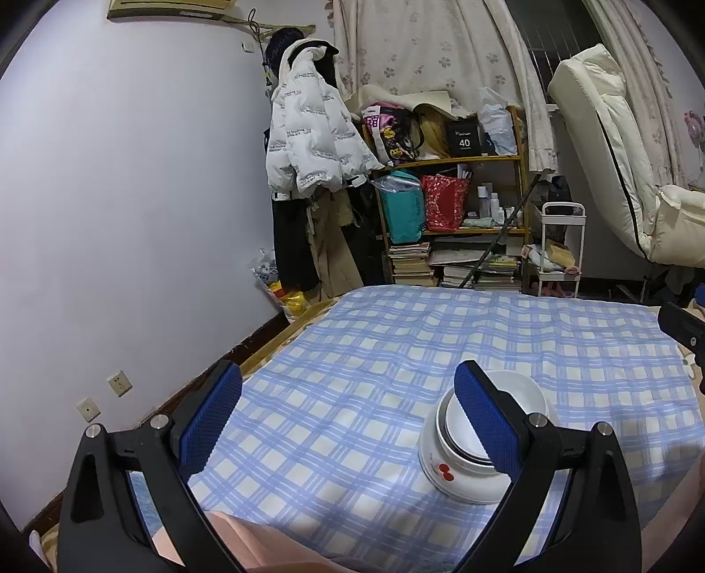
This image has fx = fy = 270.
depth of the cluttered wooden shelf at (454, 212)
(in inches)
Looks like 43.8 in.
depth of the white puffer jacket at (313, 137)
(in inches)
Looks like 35.2 in.
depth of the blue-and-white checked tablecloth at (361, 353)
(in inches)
Looks like 20.1 in.
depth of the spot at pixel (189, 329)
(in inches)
Looks like 42.0 in.
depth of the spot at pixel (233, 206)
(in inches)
Looks like 48.1 in.
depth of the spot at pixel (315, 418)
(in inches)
Looks like 15.2 in.
